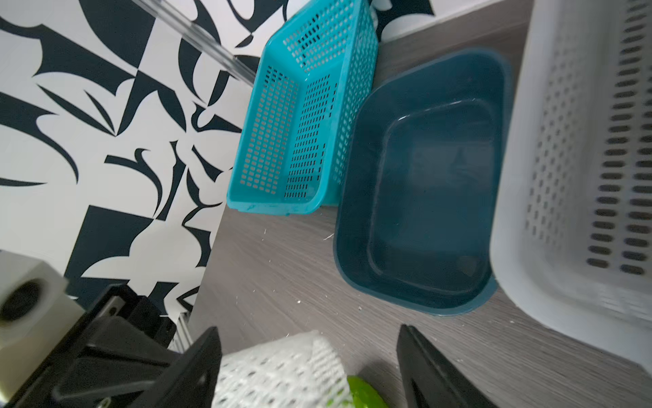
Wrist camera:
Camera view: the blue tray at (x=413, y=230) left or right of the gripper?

right

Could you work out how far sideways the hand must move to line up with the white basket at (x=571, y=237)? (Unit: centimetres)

21.0 centimetres to the right

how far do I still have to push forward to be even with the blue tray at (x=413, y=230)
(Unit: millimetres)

183 millimetres

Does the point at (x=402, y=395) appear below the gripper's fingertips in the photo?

yes

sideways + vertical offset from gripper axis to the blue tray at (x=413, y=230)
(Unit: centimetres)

12.3 centimetres to the right, 6.6 centimetres down

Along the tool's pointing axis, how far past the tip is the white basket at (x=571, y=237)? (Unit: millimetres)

96 millimetres

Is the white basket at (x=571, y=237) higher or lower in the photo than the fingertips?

higher

